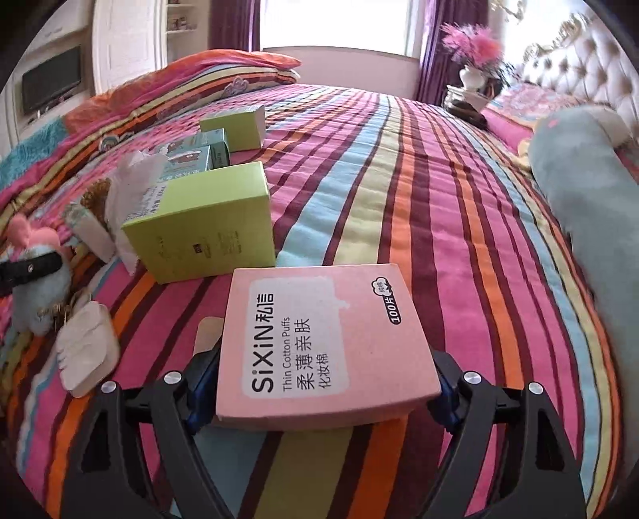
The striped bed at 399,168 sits 287 millimetres from the camera.
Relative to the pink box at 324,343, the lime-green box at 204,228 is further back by 39 millimetres.
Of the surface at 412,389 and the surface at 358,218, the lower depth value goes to the surface at 412,389.
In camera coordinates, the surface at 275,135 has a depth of 350 millimetres.
